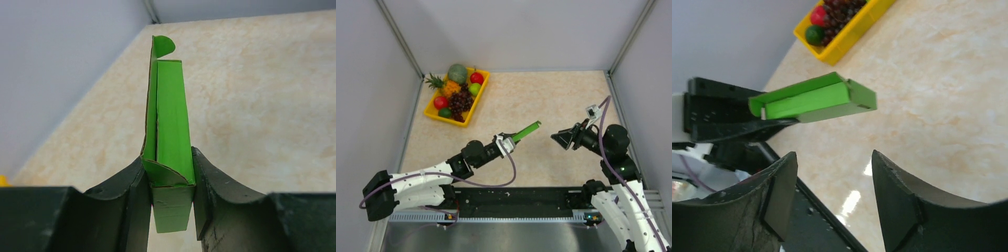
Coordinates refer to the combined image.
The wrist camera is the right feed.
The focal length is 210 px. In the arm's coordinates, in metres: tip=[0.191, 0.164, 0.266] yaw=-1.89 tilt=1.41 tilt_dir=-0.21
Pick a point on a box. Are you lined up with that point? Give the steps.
Box: at (819, 100)
Spot straight below the gripper: (920, 203)
Offset right in the picture ≈ -0.039 m
Offset up in the picture ≈ 0.082 m
Picture right, in the arm's axes = (cos(yaw), sin(yaw)) = (cos(-1.89), sin(-1.89)) = (-0.314, -0.949)
Picture up, in the arm's axes = (-sin(yaw), cos(yaw)) = (0.949, -0.314)
Move = offset right × picture right + offset up × picture up = -0.039 × (-0.314, -0.949) + 0.082 × (0.949, -0.314) = (0.090, 0.011) m
New position = tip + move = (0.191, 0.164) + (0.090, 0.011) = (0.281, 0.175) m
Distance to move = √(0.090² + 0.011²) = 0.091 m
Lined up (within 0.02 m)? 0.091 ≥ 0.02, so no
